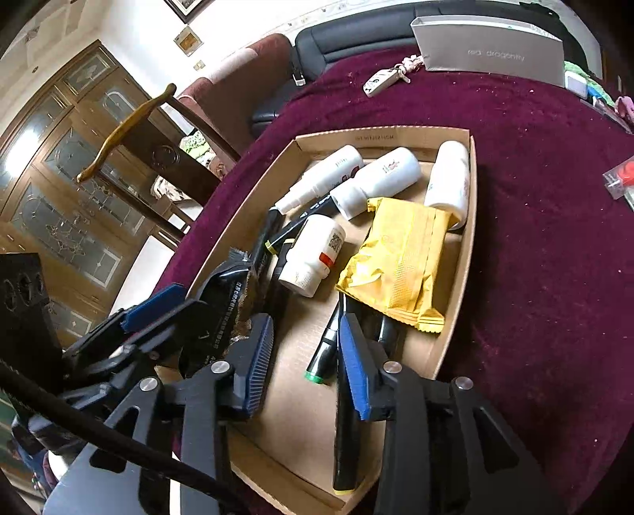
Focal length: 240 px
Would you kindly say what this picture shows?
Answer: It shows a robot-style gripper with black and blue jaws over a cardboard tray of white bottles, a yellow packet and dark slender items on a dark red cloth.
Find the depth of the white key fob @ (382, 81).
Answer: It's roughly 0.308 m from the lens.
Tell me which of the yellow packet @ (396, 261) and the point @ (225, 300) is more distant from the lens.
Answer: The more distant is the point @ (225, 300).
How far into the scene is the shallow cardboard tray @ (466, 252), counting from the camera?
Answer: The camera is 0.120 m from the shallow cardboard tray @ (466, 252).
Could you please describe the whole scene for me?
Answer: A shallow cardboard tray holding white bottles, a yellow packet and several dark, slender items sits on a dark red cloth, with black gripper jaws reaching in from the bottom of the view. Around the tray are a grey box and a small white device with a cord. In the background there are wooden doors with glass panels, a wooden chair and dark leather-like seating.
